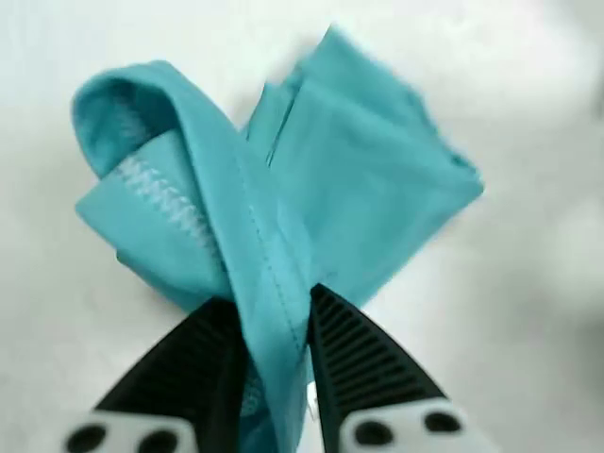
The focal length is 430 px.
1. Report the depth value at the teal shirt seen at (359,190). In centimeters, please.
21.7 cm
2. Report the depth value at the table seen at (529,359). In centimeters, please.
24.5 cm
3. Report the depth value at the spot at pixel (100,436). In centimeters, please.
7.2 cm
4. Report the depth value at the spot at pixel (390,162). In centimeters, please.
21.2 cm
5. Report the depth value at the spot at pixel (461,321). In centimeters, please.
24.4 cm
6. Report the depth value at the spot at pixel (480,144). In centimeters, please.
22.7 cm
